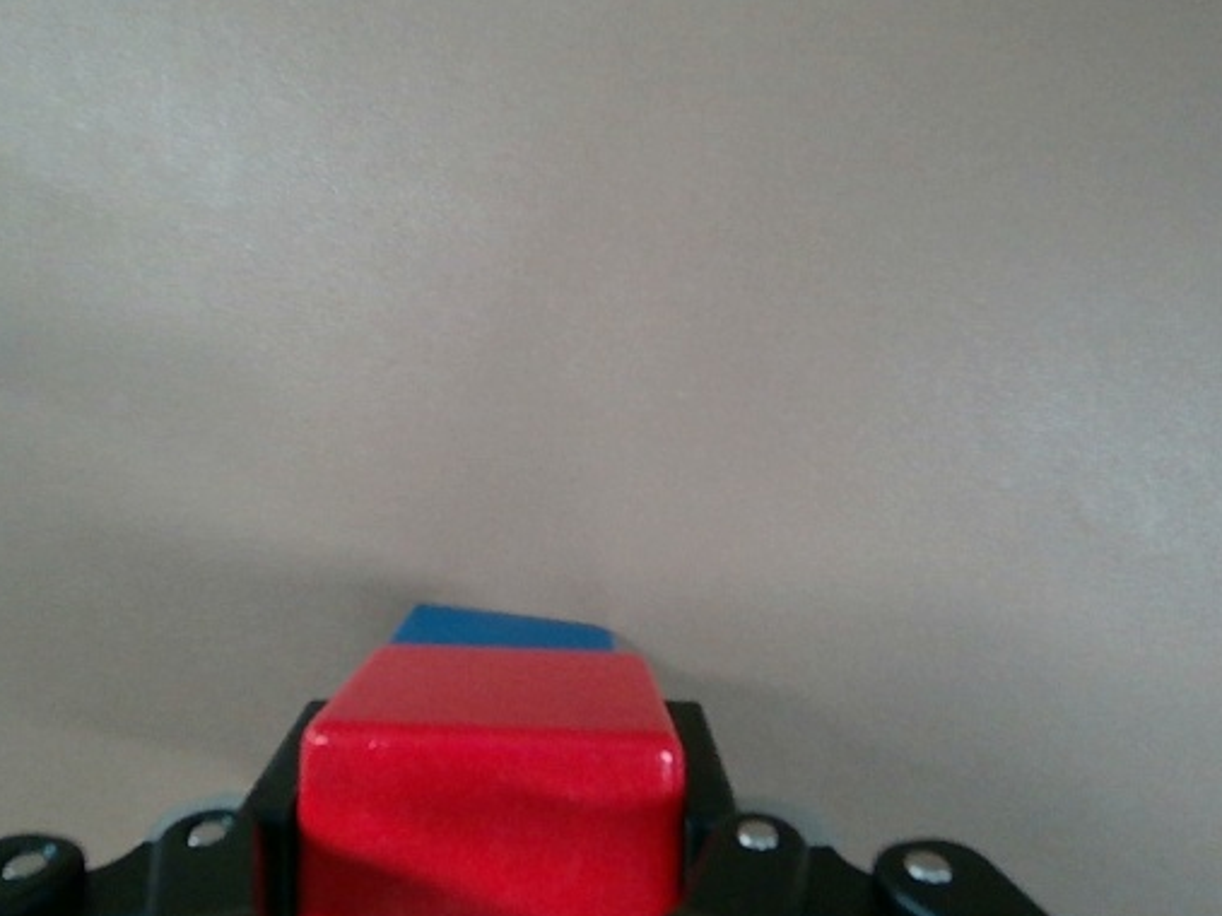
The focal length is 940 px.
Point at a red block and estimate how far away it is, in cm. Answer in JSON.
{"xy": [495, 791], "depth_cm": 12.1}
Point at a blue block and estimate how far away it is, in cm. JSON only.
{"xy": [435, 623], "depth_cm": 22.3}
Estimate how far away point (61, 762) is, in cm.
23.3
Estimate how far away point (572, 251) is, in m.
0.231
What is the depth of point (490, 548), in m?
0.232
